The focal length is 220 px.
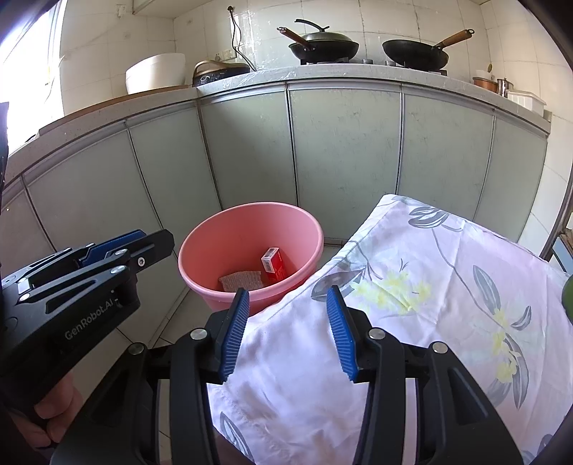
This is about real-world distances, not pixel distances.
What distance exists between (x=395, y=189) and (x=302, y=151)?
0.38 m

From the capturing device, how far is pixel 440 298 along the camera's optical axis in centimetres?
21.7

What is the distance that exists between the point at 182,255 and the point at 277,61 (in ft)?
4.22

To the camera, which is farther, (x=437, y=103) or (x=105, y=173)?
(x=437, y=103)

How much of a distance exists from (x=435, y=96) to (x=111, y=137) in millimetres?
1011

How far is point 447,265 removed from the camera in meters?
0.26

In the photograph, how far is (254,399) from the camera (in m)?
0.15

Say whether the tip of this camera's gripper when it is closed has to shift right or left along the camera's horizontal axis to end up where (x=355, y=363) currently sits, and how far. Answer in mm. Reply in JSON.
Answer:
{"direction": "right", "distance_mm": 22}

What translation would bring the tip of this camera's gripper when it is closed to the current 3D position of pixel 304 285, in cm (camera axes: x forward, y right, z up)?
(12.5, 1.8, -2.0)

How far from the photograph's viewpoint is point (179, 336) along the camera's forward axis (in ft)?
2.31

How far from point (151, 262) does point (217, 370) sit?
0.274 feet

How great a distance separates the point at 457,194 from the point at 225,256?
0.87m

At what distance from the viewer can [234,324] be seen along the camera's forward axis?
8.9 cm

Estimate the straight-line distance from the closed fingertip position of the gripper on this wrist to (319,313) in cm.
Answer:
11.1

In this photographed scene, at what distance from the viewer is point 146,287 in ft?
2.07

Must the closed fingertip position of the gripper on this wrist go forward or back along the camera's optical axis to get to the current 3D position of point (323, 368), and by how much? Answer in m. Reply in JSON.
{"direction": "forward", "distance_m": 0.049}

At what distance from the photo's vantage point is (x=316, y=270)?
288mm

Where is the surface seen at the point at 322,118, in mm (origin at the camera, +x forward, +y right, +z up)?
(685, 120, 412)

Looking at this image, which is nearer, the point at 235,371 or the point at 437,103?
the point at 235,371

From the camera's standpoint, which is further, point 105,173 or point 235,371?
point 105,173

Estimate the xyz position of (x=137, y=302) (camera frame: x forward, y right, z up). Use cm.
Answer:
(7.4, -6.3, -2.7)

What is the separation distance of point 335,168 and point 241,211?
1.638ft

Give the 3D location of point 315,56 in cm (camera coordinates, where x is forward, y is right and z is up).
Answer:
(71.3, 11.9, 77.9)

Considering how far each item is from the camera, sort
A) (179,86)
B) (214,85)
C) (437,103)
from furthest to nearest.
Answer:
(214,85) > (179,86) > (437,103)

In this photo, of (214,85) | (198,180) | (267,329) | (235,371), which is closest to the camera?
(235,371)

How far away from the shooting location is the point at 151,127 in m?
0.56

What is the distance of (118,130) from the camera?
43.6 cm
